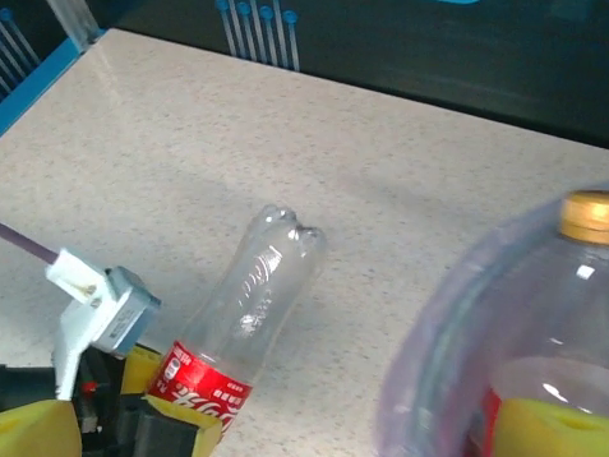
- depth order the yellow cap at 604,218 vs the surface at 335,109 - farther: the surface at 335,109
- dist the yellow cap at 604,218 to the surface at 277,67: 0.609 m
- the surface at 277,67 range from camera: 0.741 m
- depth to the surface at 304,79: 0.716 m
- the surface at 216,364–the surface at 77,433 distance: 0.239 m
